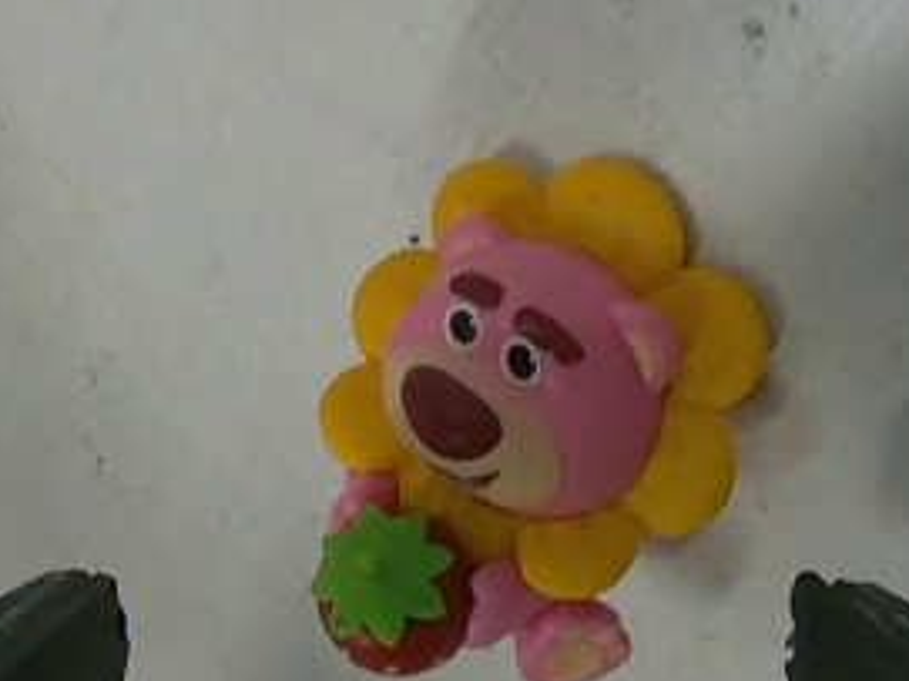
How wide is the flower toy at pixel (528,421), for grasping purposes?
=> That'd be about 0.053 m.
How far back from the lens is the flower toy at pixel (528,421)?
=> 0.154 m, roughly.
